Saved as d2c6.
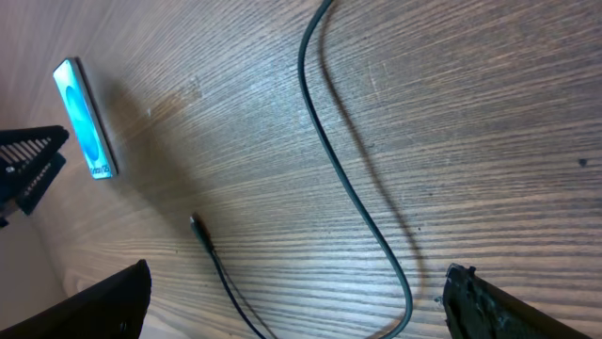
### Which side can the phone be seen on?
left

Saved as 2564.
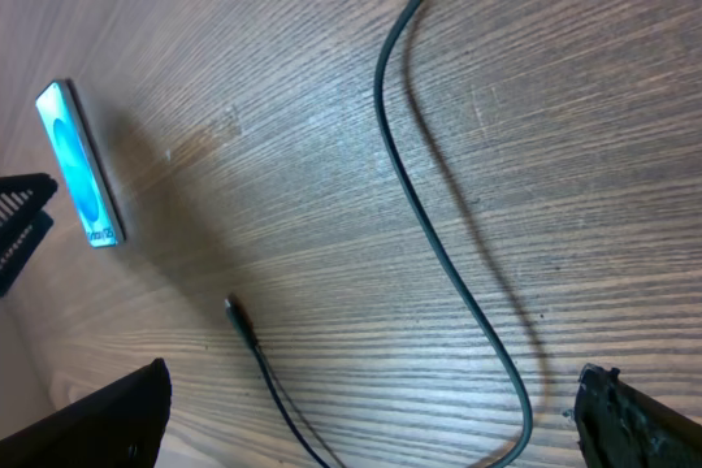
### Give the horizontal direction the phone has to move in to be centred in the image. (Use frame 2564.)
right

